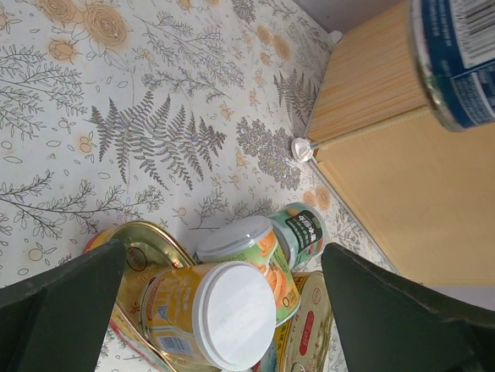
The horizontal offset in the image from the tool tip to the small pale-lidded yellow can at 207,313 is 0.8 cm to the left.
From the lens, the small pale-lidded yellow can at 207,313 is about 18.5 cm away.
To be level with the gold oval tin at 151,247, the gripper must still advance 5.6 cm.
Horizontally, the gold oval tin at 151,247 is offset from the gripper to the left.
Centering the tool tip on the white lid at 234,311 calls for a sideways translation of 0.8 cm to the right.
